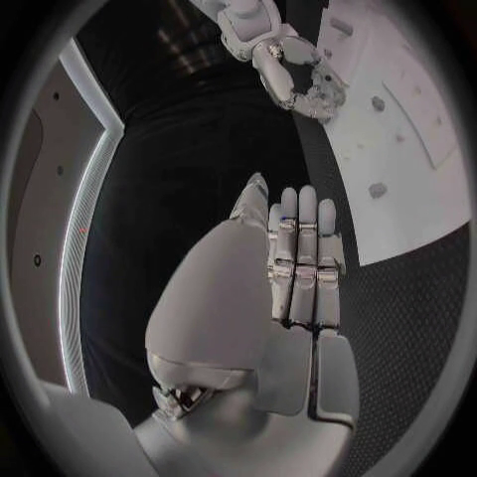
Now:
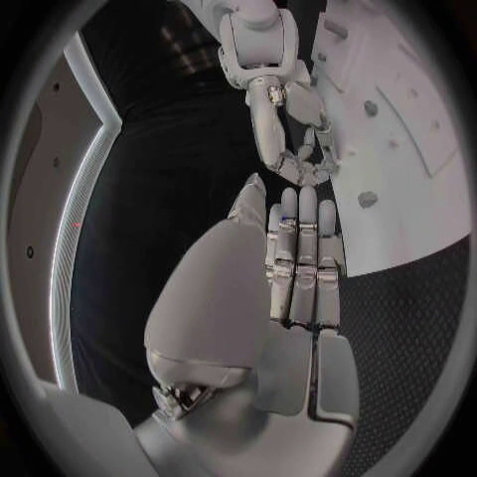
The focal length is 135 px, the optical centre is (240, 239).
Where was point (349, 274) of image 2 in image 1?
[361, 263]
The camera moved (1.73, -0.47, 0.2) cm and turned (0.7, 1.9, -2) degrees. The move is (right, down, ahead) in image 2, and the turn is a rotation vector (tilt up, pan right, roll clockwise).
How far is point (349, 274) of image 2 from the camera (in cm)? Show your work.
Same point in image 1: (361, 263)
Lens distortion: too large to triangulate
Estimated depth ≈ 16.9 cm
